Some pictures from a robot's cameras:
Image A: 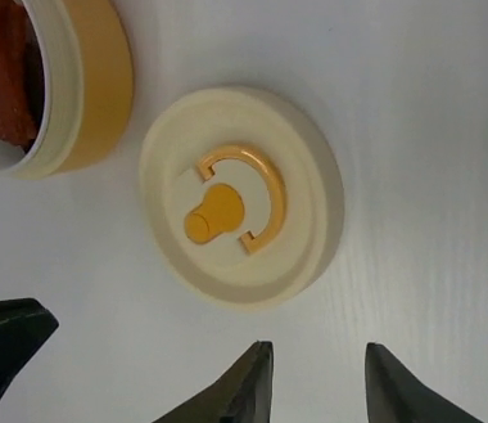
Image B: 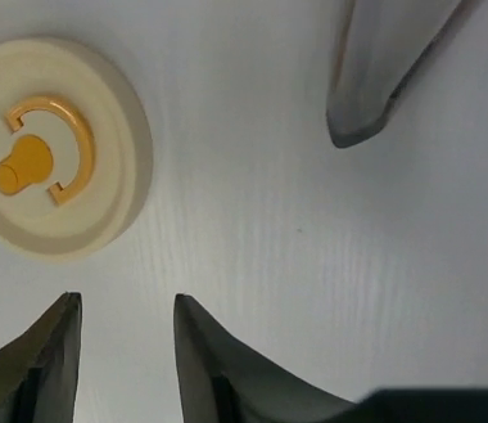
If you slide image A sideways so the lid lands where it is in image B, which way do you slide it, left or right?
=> Left
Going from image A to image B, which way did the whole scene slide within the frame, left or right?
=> Left
